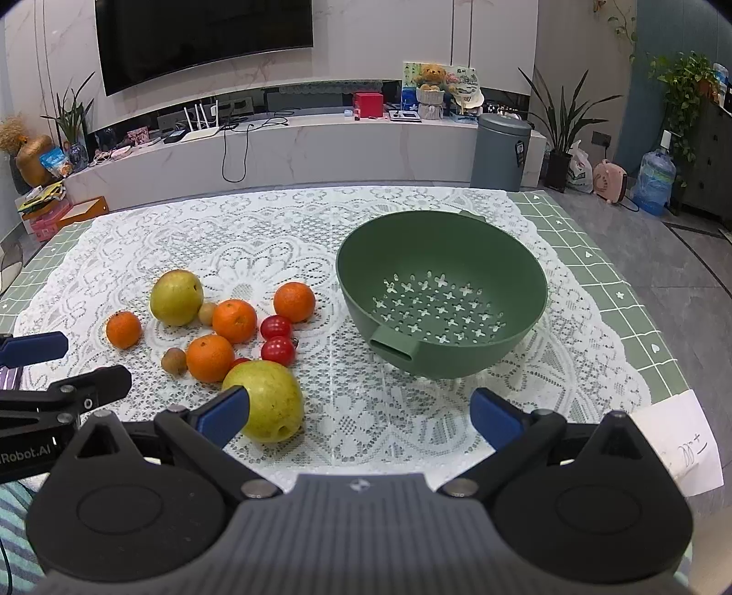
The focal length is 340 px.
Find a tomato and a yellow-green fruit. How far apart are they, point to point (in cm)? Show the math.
Tomato: pixel (278, 350), depth ≈ 30.5 cm
Yellow-green fruit: pixel (275, 395), depth ≈ 23.5 cm
Difference in the image plane ≈ 2.8 cm
Depth difference = 30.5 - 23.5 = 7.0 cm
Straight-line distance = √(difference in the image plane² + depth difference²) = √(2.8² + 7.0²) = 7.5 cm
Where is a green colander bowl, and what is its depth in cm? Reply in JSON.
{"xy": [440, 292], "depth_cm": 39.3}
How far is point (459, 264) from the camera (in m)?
0.389
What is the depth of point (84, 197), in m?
1.515
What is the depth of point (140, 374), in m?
0.307
